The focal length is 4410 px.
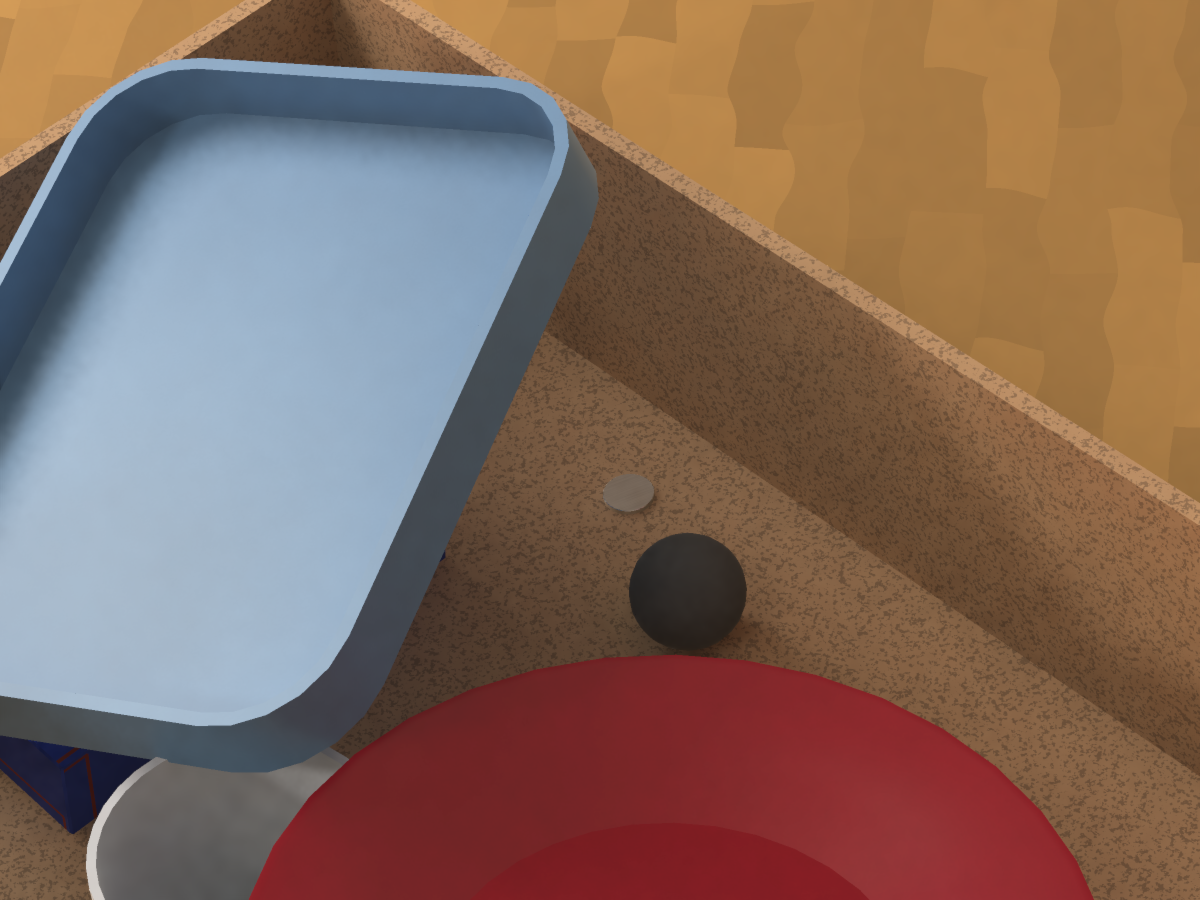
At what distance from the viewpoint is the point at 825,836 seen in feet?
4.374

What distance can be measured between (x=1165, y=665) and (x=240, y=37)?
0.405m

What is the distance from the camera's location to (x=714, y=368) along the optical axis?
60.37 inches

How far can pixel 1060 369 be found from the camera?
158.4 cm

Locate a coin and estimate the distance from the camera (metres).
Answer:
[628,494], 1.548 metres

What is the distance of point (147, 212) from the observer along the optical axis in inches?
58.91

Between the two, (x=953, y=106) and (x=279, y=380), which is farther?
(x=953, y=106)

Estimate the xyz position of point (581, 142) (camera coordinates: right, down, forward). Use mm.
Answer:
(-6, -106, 1515)

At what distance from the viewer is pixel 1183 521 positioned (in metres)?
1.369

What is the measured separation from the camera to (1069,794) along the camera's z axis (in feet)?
4.734

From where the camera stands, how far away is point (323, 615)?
1.360 meters

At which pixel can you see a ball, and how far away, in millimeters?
(687,591), 1470 millimeters

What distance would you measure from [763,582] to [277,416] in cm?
19.7

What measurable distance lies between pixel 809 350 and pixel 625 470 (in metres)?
0.108

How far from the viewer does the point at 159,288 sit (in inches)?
57.96

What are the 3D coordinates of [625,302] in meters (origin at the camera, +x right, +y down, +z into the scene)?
(0.009, -0.052, 1.554)

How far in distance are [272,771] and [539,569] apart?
0.191 metres

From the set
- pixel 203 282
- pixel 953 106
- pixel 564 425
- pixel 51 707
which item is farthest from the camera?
pixel 953 106

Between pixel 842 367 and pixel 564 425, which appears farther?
pixel 564 425
